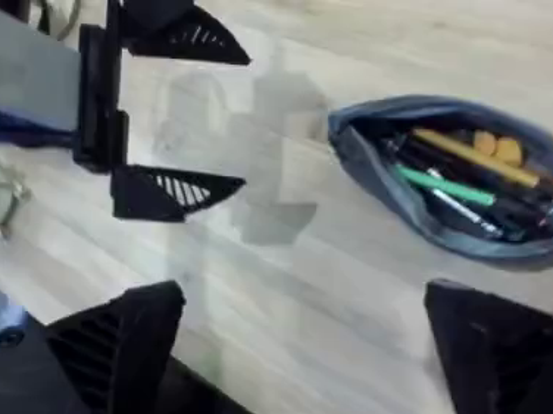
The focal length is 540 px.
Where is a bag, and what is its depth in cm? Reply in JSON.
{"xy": [469, 176], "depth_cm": 45.2}
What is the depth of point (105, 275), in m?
0.681
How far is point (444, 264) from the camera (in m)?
0.490
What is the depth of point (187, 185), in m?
0.436
